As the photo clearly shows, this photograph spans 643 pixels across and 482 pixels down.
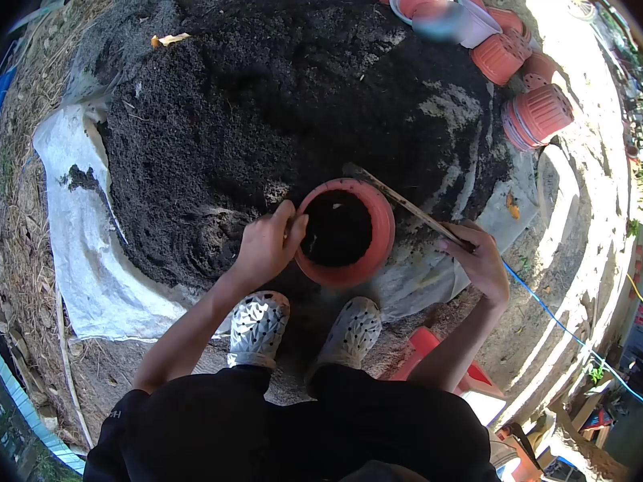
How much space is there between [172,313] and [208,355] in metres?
0.142

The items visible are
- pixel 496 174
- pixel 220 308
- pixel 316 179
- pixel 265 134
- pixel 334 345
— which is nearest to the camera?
pixel 220 308

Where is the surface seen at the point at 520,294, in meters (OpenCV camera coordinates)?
(0.688, 0.179, 0.634)

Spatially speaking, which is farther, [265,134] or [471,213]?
[471,213]

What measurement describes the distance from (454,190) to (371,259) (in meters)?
0.322

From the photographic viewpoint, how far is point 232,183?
40.6 centimetres

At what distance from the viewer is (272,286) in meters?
0.536

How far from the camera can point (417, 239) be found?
0.568 meters

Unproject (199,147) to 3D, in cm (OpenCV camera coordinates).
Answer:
(-19.4, -15.0, 34.1)

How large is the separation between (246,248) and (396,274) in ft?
1.214

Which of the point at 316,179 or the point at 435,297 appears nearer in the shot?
the point at 316,179

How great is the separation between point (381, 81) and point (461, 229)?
33.5cm

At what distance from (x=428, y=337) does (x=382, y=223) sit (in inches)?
14.11

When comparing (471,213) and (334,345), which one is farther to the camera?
(471,213)

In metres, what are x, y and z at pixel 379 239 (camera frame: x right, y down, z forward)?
(0.103, -0.003, 0.434)

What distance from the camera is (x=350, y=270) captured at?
17.57 inches

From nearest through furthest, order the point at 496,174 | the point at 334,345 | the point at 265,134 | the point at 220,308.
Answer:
the point at 220,308 < the point at 265,134 < the point at 334,345 < the point at 496,174

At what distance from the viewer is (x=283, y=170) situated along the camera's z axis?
41.9 centimetres

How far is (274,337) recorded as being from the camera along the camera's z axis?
0.480 meters

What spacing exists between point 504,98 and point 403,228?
1.793 ft

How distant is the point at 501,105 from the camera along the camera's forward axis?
20.41 inches

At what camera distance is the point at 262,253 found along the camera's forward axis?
1.076 feet

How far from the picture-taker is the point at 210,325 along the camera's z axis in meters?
0.320
